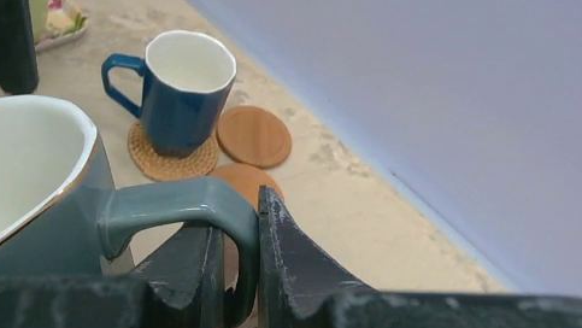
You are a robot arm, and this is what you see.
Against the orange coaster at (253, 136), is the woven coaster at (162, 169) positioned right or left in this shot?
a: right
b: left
b
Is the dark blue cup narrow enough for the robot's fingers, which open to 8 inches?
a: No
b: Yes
b
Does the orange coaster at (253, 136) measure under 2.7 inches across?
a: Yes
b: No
b
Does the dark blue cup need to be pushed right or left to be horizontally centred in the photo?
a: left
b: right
b
